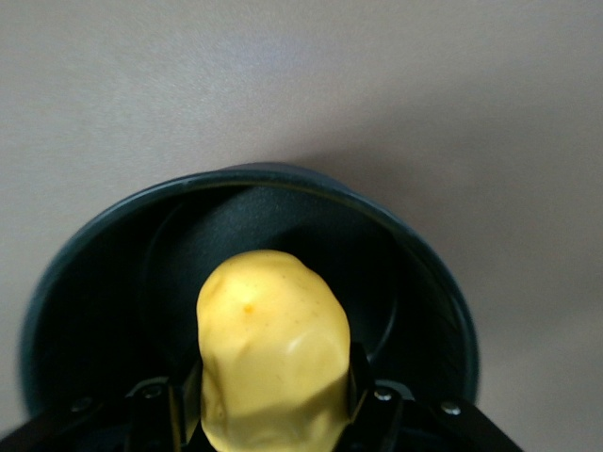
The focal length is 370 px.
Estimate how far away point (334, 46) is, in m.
0.184
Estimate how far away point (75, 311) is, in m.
0.151
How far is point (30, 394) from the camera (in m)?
0.133
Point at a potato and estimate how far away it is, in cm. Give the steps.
Pixel: (274, 349)
Edges: (200, 351), (349, 351)
Size in the image = 349 - 200 = 149 px
True size ≈ 5.3 cm
Depth = focal length · true size / size in the image = 370 · 5.3 / 149 = 13.2 cm
